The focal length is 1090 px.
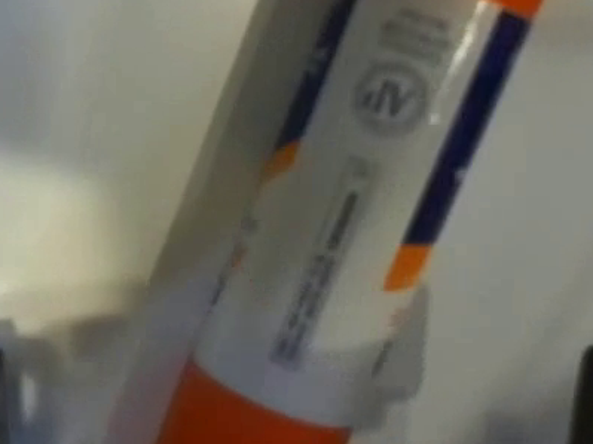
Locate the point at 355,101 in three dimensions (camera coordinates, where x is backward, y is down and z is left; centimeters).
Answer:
(-14.7, -1.6, -0.7)

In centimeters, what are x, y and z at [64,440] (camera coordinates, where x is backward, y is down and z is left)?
(-17.1, 3.5, 3.7)

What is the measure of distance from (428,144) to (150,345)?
5.5 cm

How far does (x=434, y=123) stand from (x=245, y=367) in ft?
0.133

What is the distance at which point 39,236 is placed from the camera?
16.0cm

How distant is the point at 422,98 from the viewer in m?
0.147

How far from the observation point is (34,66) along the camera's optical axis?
0.502 feet

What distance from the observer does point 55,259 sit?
0.532 feet

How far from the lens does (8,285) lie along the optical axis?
0.525 ft

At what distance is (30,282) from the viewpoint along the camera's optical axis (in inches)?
6.36

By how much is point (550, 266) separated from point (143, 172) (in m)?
0.075

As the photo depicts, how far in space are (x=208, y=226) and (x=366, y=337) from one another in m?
0.033

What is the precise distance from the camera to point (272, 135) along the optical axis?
6.72 inches

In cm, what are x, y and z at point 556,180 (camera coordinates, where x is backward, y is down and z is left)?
(-19.3, -0.7, -4.2)

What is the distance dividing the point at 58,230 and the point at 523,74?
79 millimetres

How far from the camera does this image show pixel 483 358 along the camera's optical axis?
198 millimetres

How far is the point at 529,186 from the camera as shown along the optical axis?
19.2 centimetres

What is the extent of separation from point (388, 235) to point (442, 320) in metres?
0.048
